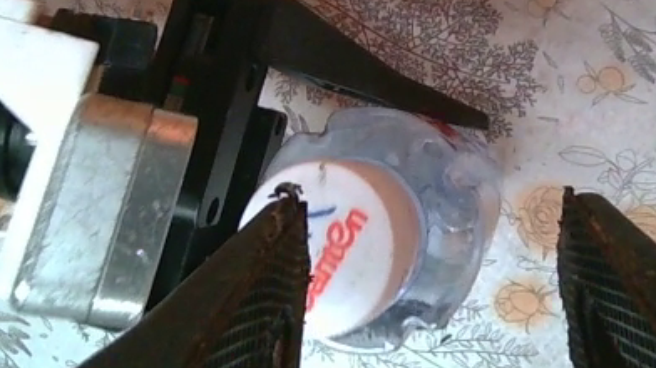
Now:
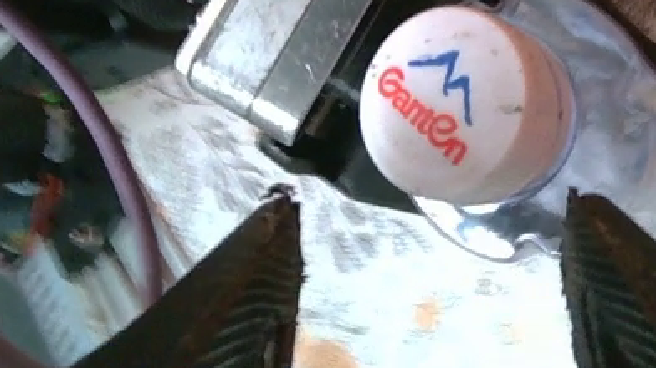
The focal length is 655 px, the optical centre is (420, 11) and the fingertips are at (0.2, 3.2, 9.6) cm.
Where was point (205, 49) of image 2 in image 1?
[26, 271]
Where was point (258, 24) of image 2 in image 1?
[79, 229]
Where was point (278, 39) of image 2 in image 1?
[103, 236]
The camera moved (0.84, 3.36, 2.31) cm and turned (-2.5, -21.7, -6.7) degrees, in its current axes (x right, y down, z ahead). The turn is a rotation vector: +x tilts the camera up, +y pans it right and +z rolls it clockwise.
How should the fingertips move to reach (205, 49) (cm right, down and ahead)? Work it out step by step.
Same point in image 1: (26, 271)
Lens distortion: small
Corrected for the turn = (26, 271) rotated by (2.5, 21.7, 6.7) degrees = (294, 178)
Parallax in y = 178 - 49 = 129 px
Pixels from centre = 178 - 11 = 167 px
Depth = (focal length * move down - pixels from centre * move ahead) / parallax = (655 * 3.36 - 167 * 2.31) / 129 = (2200.8 - 385.77) / 129 = 1815.03 / 129 = 14.1 cm
Right of the camera = (x - centre x) * depth / focal length = (205 - 420) * 14.1 / 655 = -4.6 cm
Down from the camera = (y - centre y) * depth / focal length = (49 - 11) * 14.1 / 655 = 0.8 cm
From the fingertips = (right, down, depth) - fingertips = (-4.6, 0.8, 14.1) - (0.2, 3.2, 9.6) = (-4.8, -2.4, 4.5) cm
Between the fingers? no
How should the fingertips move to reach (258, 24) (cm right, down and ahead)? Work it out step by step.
Same point in image 1: (79, 229)
Lens distortion: small
Corrected for the turn = (79, 229) rotated by (2.5, 21.7, 6.7) degrees = (337, 152)
Parallax in y = 152 - 24 = 128 px
Pixels from centre = 152 - 11 = 141 px
Depth = (focal length * move down - pixels from centre * move ahead) / parallax = (655 * 3.36 - 141 * 2.31) / 128 = (2200.8 - 325.71) / 128 = 1875.09 / 128 = 14.6 cm
Right of the camera = (x - centre x) * depth / focal length = (258 - 420) * 14.6 / 655 = -3.6 cm
Down from the camera = (y - centre y) * depth / focal length = (24 - 11) * 14.6 / 655 = 0.3 cm
From the fingertips = (right, down, depth) - fingertips = (-3.6, 0.3, 14.6) - (0.2, 3.2, 9.6) = (-3.8, -2.9, 5.0) cm
Between the fingers? no
